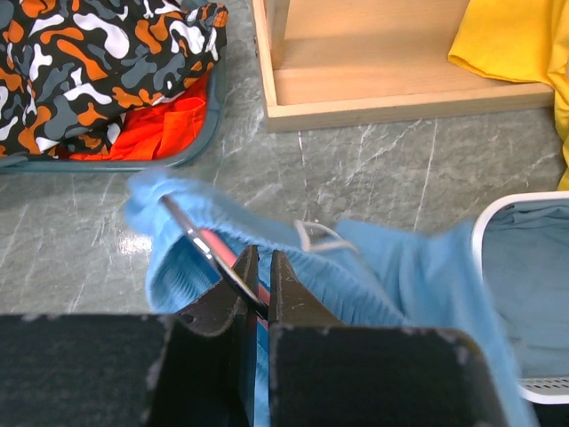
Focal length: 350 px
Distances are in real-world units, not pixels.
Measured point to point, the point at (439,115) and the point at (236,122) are 30 cm apart.
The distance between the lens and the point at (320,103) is 46 cm.
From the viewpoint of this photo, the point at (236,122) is 50 cm away.
